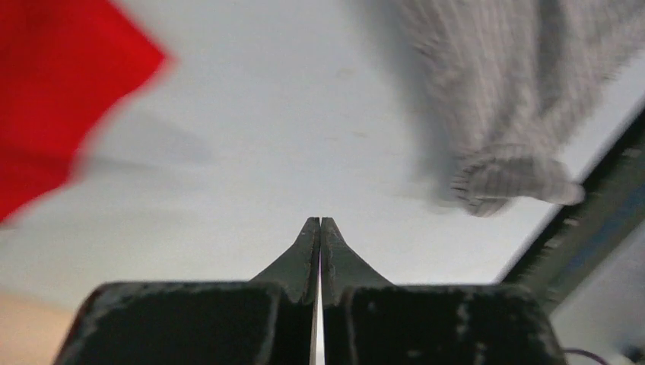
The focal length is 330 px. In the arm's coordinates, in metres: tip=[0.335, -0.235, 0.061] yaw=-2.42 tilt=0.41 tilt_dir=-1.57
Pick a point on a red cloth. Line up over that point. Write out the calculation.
Red cloth: at (79, 57)
Where the gripper would land: (297, 169)
Gap right in the image ≈ -0.083 m
Gap up in the image ≈ 0.071 m
Image right, in the arm's axes = (cos(yaw), sin(yaw)) = (cos(-2.42), sin(-2.42)) = (-0.751, -0.661)
Image up, in the arm's axes = (-sin(yaw), cos(yaw)) = (0.661, -0.751)
Move = gap right × image right + gap up × image up = -0.083 × (-0.751, -0.661) + 0.071 × (0.661, -0.751) = (0.109, 0.002) m
Target = tip + move = (0.335, -0.235) + (0.109, 0.002) = (0.444, -0.233) m
Length of the move = √(0.109² + 0.002²) = 0.109 m
Lined up already (within 0.02 m)? 0.109 ≥ 0.02, so no
